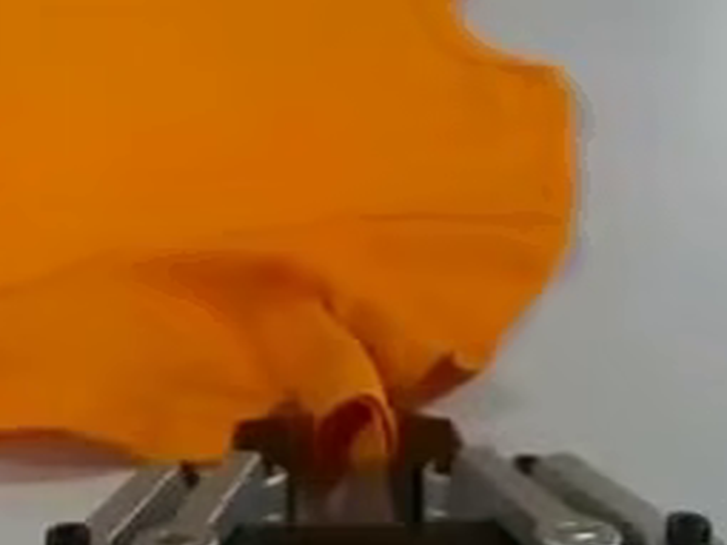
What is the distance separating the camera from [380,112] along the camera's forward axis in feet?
1.273

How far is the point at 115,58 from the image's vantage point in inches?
16.97

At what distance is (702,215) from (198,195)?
0.176 m

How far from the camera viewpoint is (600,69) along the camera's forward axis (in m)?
0.427

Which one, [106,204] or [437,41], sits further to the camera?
[437,41]

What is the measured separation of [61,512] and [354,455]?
0.073m

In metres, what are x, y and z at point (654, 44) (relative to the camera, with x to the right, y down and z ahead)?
(0.138, -0.109, 0.451)

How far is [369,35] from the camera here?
45.0cm

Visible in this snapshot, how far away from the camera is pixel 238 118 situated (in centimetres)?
38.3

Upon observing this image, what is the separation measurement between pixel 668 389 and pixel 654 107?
174mm

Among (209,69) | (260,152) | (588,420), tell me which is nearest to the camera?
(588,420)

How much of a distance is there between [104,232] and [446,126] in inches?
5.59

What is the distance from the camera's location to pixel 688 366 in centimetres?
26.9

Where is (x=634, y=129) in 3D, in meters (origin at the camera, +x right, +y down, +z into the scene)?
(0.108, -0.057, 0.381)

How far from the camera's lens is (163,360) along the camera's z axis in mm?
249

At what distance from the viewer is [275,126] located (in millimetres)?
377

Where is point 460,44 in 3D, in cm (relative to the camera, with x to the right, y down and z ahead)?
(4.5, -10.6, 43.8)

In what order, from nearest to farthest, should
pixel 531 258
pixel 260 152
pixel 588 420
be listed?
pixel 588 420 < pixel 531 258 < pixel 260 152

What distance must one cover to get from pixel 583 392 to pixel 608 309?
0.038 m

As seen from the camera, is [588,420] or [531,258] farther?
[531,258]

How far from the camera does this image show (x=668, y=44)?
0.450 m

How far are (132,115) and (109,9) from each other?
124 millimetres

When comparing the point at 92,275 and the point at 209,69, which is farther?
the point at 209,69
